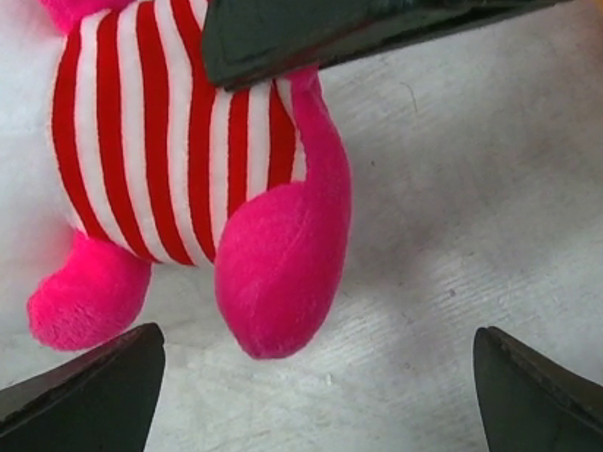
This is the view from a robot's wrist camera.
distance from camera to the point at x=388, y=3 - 9.6 cm.
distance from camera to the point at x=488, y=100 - 27.2 cm.
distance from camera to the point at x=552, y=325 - 24.3 cm.
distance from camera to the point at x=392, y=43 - 13.8 cm.
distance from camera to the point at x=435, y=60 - 28.5 cm.
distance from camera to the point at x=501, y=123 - 26.8 cm.
